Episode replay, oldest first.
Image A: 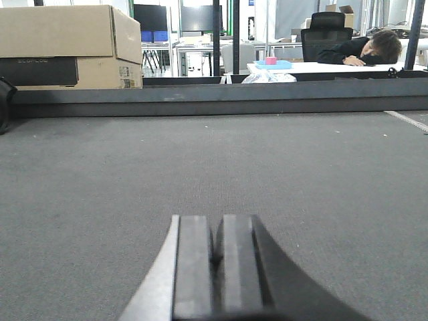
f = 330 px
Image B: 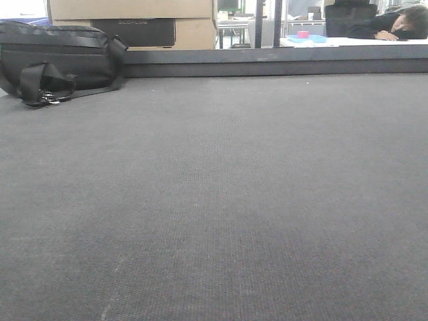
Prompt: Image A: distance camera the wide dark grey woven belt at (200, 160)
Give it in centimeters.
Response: Approximately 60 cm

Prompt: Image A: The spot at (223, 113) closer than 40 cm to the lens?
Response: No

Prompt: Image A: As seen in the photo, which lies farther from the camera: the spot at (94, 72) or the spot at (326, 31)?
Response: The spot at (326, 31)

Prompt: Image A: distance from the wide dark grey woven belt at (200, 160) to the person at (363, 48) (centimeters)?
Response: Approximately 213 cm

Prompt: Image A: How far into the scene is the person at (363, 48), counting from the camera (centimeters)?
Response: Approximately 230 cm

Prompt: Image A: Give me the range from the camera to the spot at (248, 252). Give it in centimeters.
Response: Approximately 9 cm

